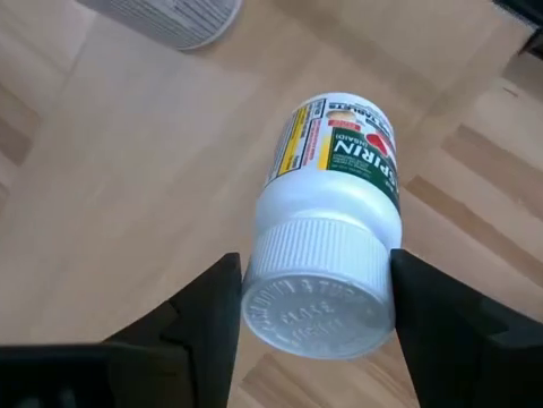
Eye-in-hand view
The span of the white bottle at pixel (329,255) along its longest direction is 9.2 centimetres.
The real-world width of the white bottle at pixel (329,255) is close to 4.4 centimetres.
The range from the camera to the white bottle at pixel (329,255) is 9.0 centimetres.
